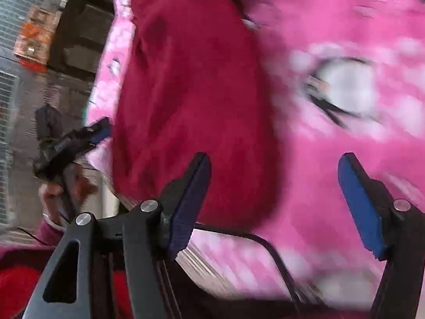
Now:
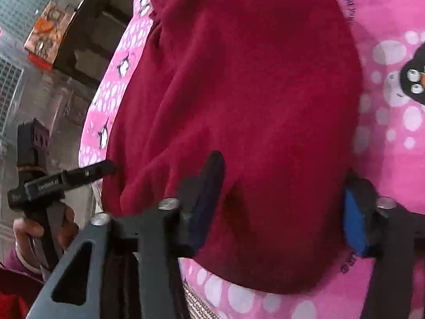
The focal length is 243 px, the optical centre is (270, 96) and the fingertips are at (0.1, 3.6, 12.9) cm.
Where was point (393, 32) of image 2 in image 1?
[304, 44]
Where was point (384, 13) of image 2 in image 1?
[299, 27]
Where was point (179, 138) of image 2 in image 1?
[164, 129]
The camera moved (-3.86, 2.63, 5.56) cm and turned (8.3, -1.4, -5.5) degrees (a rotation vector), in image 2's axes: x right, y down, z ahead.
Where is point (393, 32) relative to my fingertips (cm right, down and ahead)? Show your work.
Same point in image 1: (304, 44)
Lens distortion: too large to triangulate
Depth ~ 12.2 cm
Right of the camera ~ 6.9 cm
Down from the camera ~ -3.6 cm
From the fingertips = (right, down, depth) - fingertips = (6.9, -3.6, 12.2) - (0.1, 3.6, 12.9) = (6.8, -7.2, -0.7) cm
Between the fingers? no
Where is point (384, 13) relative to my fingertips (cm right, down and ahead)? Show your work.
Same point in image 1: (299, 27)
Lens distortion: too large to triangulate
Depth ~ 13.0 cm
Right of the camera ~ 6.9 cm
Down from the camera ~ -5.0 cm
From the fingertips = (right, down, depth) - fingertips = (6.9, -5.0, 13.0) - (0.1, 3.6, 12.9) = (6.8, -8.6, 0.1) cm
Between the fingers? no
